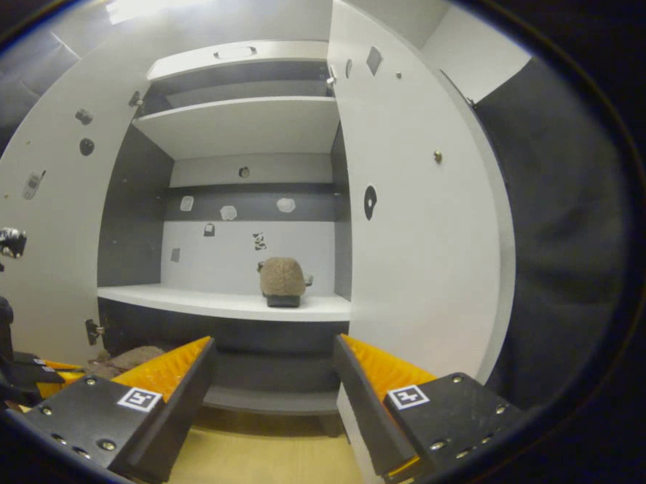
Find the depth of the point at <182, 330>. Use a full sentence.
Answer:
The camera sees the point at <182, 330> at a depth of 20.5 inches.
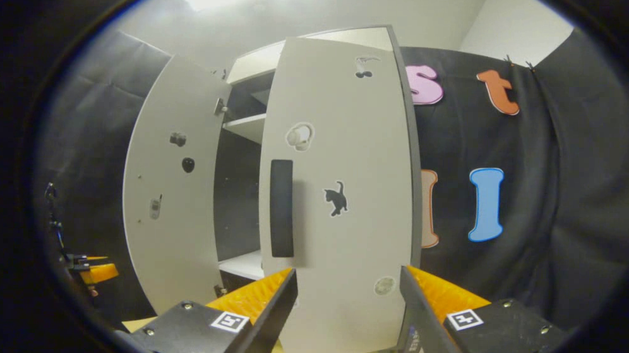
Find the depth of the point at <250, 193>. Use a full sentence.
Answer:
The camera sees the point at <250, 193> at a depth of 27.0 inches.
